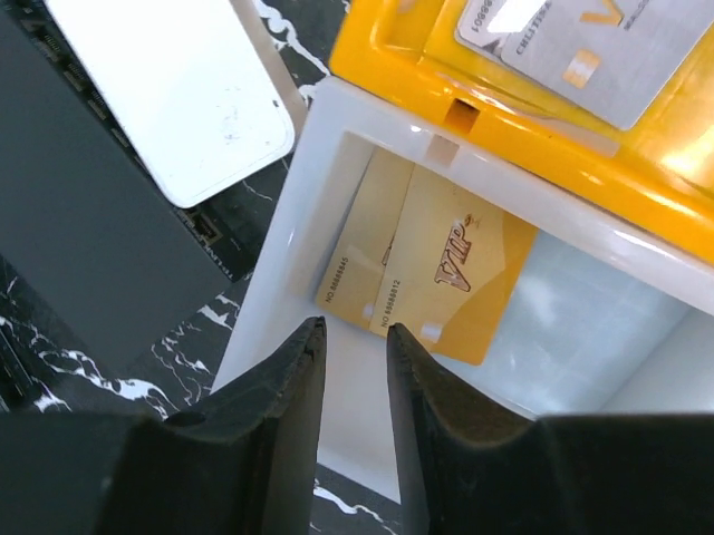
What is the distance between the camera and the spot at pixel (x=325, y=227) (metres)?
0.169
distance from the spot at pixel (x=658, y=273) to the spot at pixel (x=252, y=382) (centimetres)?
10.0
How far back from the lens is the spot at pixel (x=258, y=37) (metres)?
0.183
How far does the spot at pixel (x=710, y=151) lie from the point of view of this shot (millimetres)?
168
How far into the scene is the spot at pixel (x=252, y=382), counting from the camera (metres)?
0.093
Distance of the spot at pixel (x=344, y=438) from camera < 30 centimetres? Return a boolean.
True
